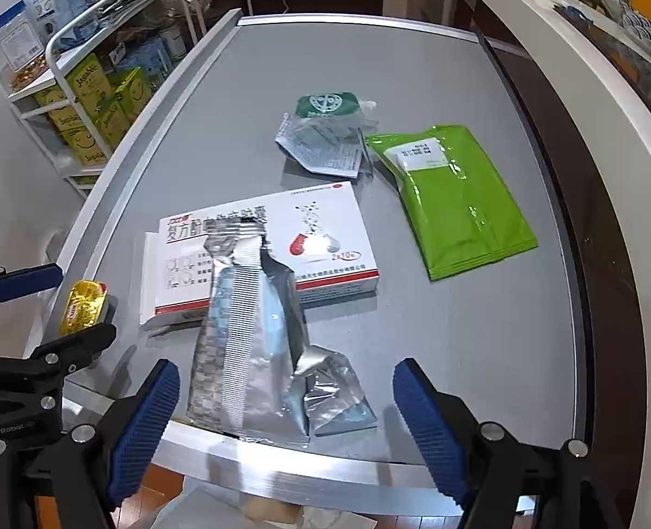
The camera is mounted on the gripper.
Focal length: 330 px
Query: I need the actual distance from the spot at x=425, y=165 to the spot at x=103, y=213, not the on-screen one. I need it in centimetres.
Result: 24 centimetres
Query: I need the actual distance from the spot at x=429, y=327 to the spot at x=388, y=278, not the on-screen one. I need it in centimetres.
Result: 4 centimetres
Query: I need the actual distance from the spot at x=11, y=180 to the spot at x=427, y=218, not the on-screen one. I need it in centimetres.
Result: 74 centimetres
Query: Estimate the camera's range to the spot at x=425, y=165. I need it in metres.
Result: 0.21 metres
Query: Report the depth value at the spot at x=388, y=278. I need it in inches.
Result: 8 inches
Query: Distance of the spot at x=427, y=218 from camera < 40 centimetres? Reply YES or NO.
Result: YES
